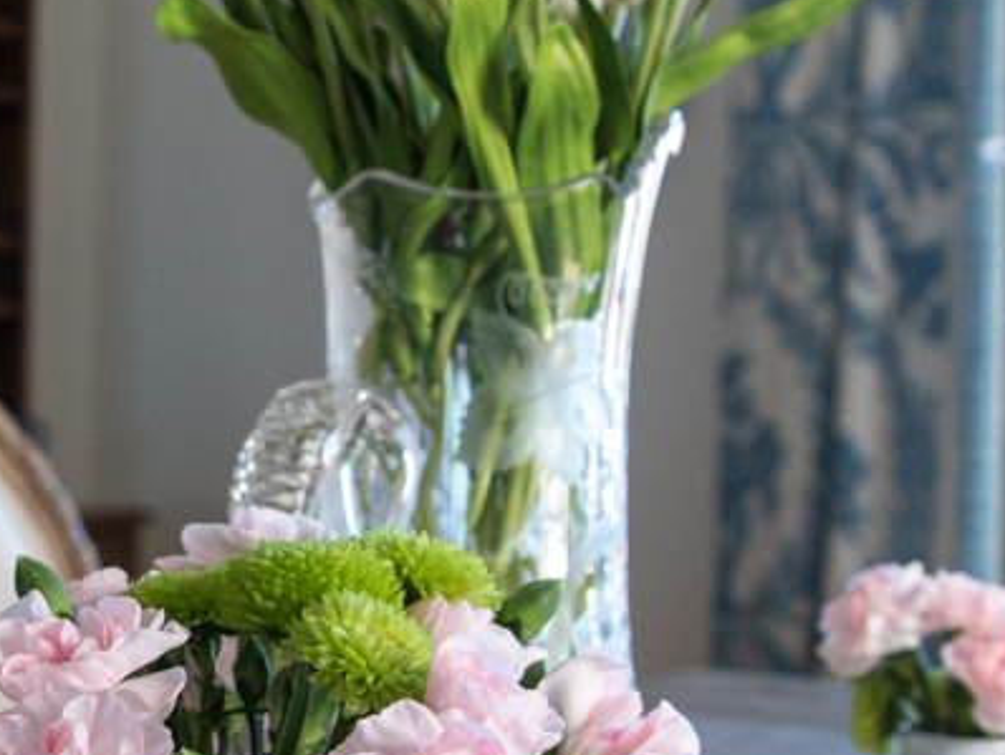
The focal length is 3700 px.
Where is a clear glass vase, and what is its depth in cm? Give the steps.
Location: (481, 380)
Edge pixels: (481, 193), (551, 657)
Apparent size = √((551 − 481)² + (657 − 193)²) = 469 px
Real size ≈ 14.3 cm
Depth = focal length × real size ÷ apparent size = 3700 × 14.3 ÷ 469 = 112.8 cm
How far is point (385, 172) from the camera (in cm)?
112.8
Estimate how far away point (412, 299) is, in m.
1.127
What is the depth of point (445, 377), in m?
1.127
